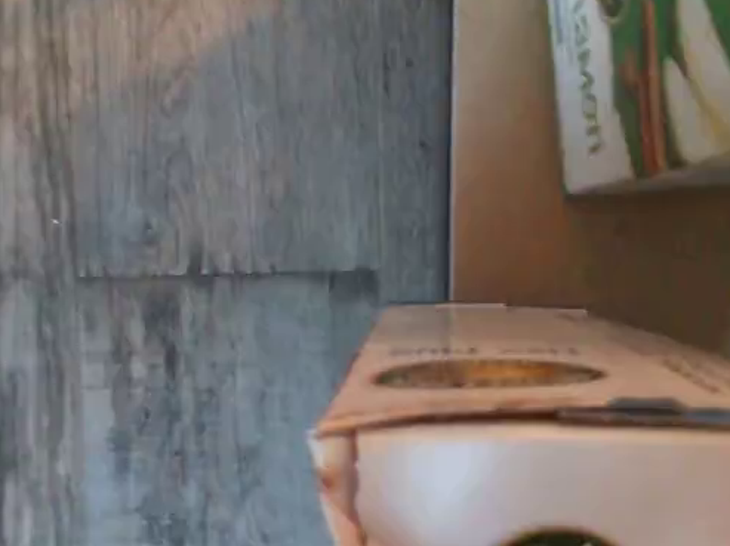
For the point at (548, 178) and the green-and-white box at (681, 36), whose distance to the camera is larger?
=> The point at (548, 178)
For the point at (544, 113) and the point at (147, 99), whose distance to the camera is larger?
=> The point at (147, 99)
For the shelf board at (504, 156) and the point at (253, 515), whose distance to the camera is larger?
=> The point at (253, 515)
